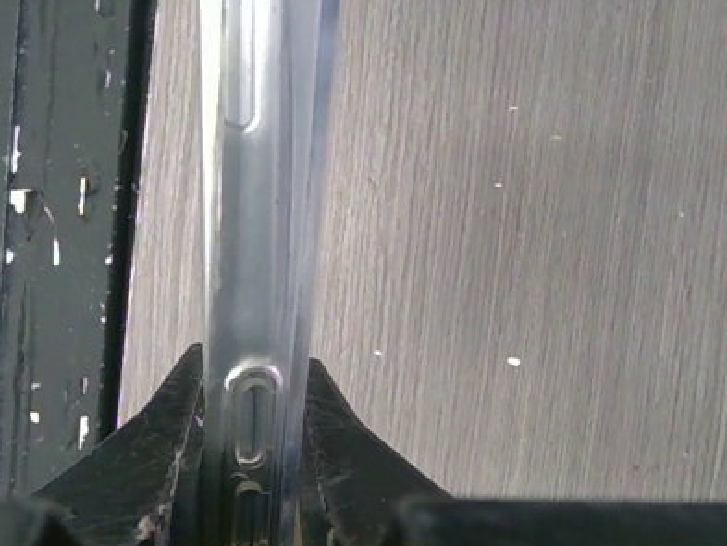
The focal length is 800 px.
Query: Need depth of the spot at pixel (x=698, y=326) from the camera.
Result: ~37cm
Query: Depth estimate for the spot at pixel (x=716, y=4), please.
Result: ~36cm
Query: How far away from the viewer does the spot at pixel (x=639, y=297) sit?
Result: ~37cm
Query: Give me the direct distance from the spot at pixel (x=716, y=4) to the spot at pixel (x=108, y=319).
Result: ~32cm
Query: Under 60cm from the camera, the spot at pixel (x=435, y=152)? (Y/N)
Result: Y
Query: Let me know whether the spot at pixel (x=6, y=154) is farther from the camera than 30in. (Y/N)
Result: N
